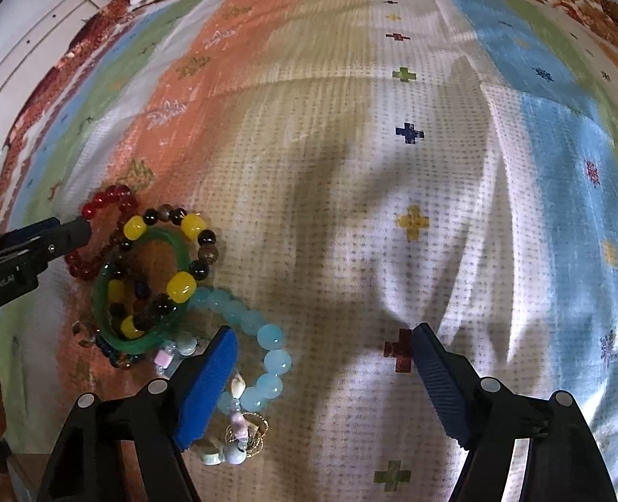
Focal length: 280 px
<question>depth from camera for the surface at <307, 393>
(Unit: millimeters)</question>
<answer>107</answer>
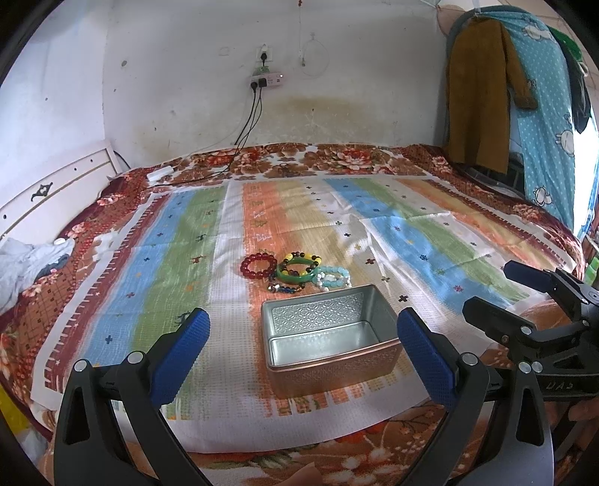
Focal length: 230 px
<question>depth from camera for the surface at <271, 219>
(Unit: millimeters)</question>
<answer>599</answer>
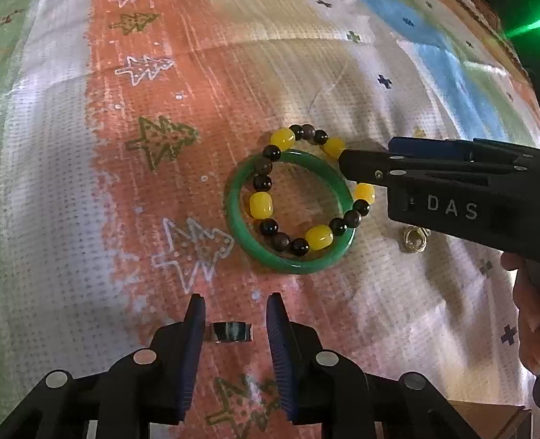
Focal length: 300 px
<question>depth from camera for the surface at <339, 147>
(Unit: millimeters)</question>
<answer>178</answer>
